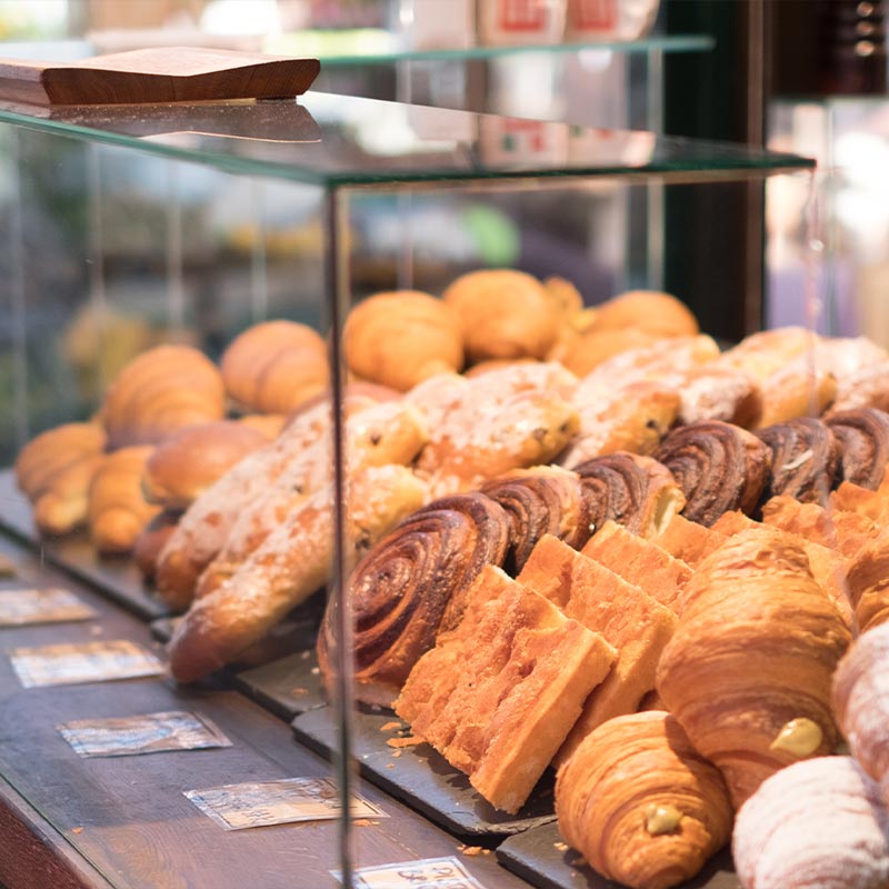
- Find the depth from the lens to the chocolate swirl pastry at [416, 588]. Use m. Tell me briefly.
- Looks like 1.26 m.
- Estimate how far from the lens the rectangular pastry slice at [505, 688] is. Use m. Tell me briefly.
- The depth is 1.20 m.
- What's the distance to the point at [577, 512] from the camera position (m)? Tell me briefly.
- About 1.30 m.
